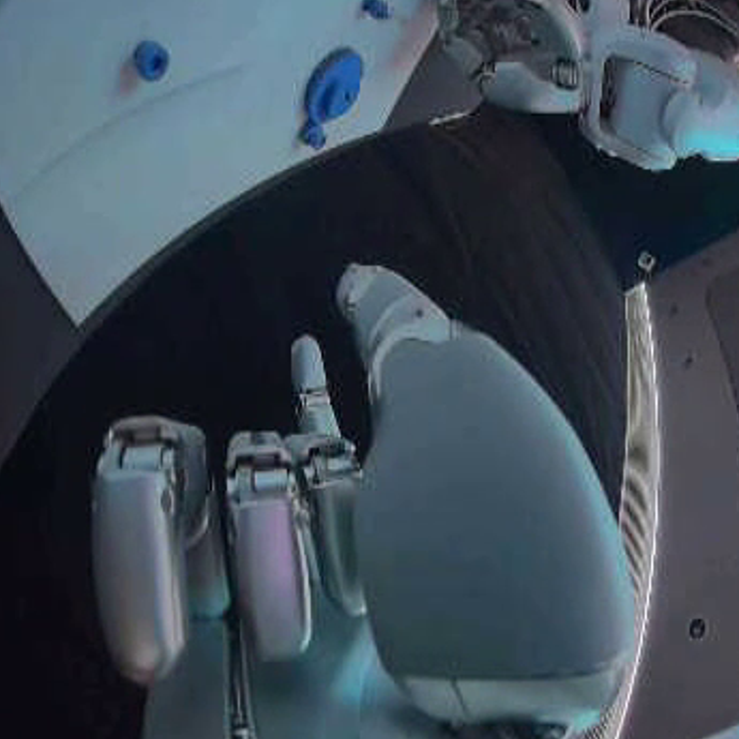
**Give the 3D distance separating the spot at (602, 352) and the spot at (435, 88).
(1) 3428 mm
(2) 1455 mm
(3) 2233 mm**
(2)

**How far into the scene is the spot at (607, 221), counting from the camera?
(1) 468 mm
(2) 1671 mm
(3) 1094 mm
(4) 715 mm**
(2)

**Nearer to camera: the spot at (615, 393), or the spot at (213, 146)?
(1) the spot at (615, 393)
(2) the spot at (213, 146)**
(2)

